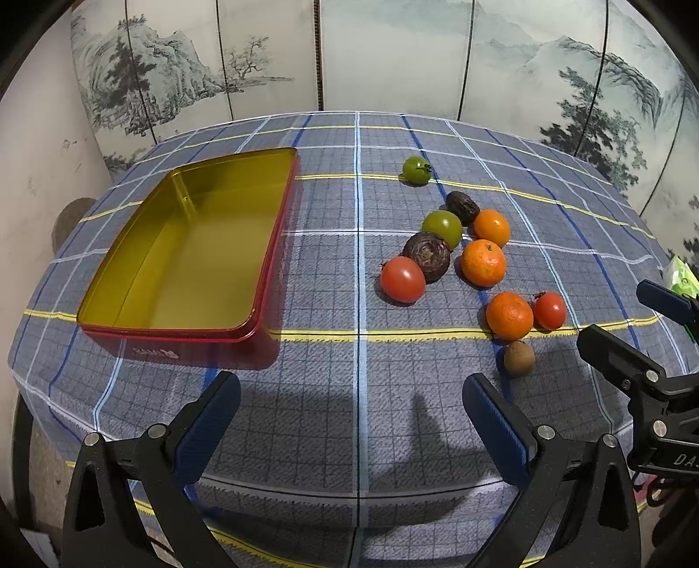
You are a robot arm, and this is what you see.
From the red tin at pixel (184, 350), how far is the table at pixel (306, 415)? Use centimeters. A rough figure will do.

Roughly 9 centimeters.

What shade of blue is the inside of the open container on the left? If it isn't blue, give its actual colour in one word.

Gold

I need to know which is nearer the camera, the large green tomato at pixel (442, 227) or the table at pixel (306, 415).

The table, by the look of it.

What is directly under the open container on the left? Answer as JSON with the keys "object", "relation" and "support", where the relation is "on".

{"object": "open container", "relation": "on", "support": "checked cloth"}

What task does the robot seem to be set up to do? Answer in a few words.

putting fruit into a container

Work out how far the point at (178, 363) is from the camera's viewpoint. Use centimeters. A rough figure will do.

Somewhere near 17 centimeters.

